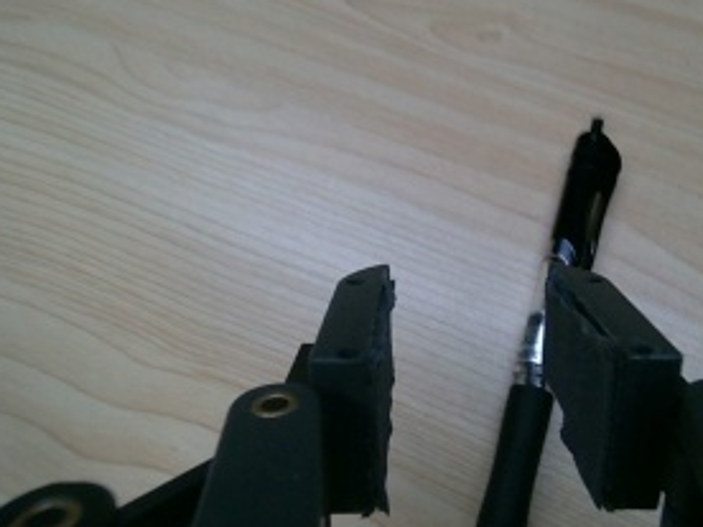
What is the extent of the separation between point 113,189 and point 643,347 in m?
0.178

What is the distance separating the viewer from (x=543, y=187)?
0.573 feet

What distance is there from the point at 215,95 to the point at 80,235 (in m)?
0.069

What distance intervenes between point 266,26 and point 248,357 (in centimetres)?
13.8

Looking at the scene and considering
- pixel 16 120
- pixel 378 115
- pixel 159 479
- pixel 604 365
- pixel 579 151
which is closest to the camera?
pixel 604 365

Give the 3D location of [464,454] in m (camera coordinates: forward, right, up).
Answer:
(0.140, 0.030, -0.049)

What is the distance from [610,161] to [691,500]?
0.132 m

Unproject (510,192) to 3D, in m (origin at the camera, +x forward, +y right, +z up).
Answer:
(0.175, 0.052, 0.023)

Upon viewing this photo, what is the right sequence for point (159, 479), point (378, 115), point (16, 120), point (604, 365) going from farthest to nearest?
point (16, 120)
point (378, 115)
point (159, 479)
point (604, 365)

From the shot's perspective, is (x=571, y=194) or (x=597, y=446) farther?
(x=571, y=194)

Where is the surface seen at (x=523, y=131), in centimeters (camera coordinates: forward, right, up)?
(18.6, 6.0, 4.6)

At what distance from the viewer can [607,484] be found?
0.072 metres

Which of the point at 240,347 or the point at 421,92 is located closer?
the point at 240,347

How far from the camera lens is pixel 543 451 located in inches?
5.40

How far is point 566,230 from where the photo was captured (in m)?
0.164

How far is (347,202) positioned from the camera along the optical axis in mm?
182

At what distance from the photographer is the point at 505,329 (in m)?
0.154

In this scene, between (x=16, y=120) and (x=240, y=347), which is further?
(x=16, y=120)

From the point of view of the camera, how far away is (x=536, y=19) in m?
0.211

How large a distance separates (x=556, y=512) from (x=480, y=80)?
147mm

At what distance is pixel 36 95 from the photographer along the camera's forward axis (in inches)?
8.85

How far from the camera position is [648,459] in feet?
0.230

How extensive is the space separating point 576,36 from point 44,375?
8.39 inches
